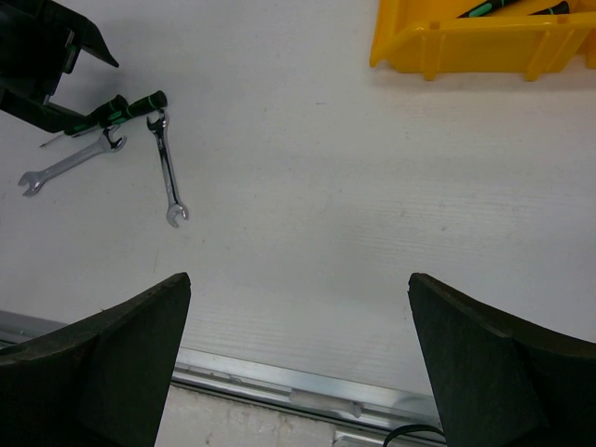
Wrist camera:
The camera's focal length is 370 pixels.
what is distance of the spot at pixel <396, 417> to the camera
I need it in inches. 12.5 inches.
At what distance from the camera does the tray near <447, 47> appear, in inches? 12.1 inches.
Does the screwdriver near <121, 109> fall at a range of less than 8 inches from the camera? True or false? False.
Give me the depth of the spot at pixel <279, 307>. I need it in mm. 362 millimetres.
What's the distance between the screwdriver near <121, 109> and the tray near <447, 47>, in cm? 37.2 centimetres.
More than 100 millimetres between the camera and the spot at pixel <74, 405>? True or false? False.
